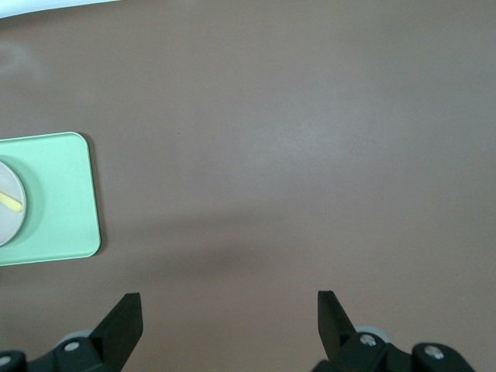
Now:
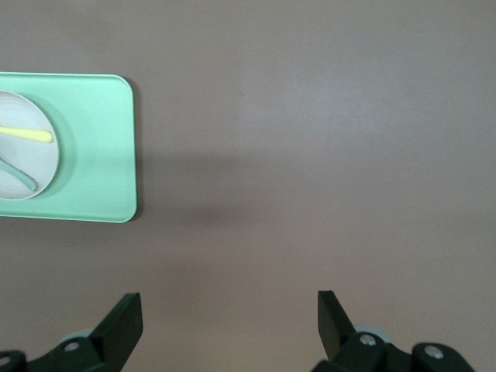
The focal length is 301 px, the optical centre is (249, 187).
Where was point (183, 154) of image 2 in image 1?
[135, 189]
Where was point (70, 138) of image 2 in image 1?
[37, 189]
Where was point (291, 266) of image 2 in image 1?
[243, 274]
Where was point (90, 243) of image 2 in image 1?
[61, 282]
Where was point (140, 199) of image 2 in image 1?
[103, 234]
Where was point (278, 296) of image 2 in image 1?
[236, 305]
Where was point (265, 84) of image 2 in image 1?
[196, 123]
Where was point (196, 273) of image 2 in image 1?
[160, 294]
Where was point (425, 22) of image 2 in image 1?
[312, 58]
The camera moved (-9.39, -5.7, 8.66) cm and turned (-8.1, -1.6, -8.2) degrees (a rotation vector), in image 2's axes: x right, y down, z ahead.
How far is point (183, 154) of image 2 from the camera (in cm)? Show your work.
Same point in image 1: (135, 189)
Lens distortion: small
Without the rotation = (135, 189) rotated by (8.1, 1.6, 8.2) degrees = (147, 131)
Shift in x = 147 − 183 = -36 px
Pixels from centre = 147 − 249 = -102 px
Depth = (focal length × move right − pixels from centre × move ahead) ÷ shift = (301 × (-9.39) − (-102) × 8.66) ÷ (-36) = (-2826.39 − (-883.32)) ÷ (-36) = -1943.07 ÷ (-36) = 54.0 cm
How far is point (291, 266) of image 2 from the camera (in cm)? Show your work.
Same point in image 1: (243, 274)
Lens distortion: small
Without the rotation = (243, 274) rotated by (8.1, 1.6, 8.2) degrees = (242, 228)
Shift in x = 242 − 291 = -49 px
Pixels from centre = 242 − 249 = -7 px
Depth = (focal length × move right − pixels from centre × move ahead) ÷ shift = (301 × (-9.39) − (-7) × 8.66) ÷ (-49) = (-2826.39 − (-60.62)) ÷ (-49) = -2765.77 ÷ (-49) = 56.4 cm
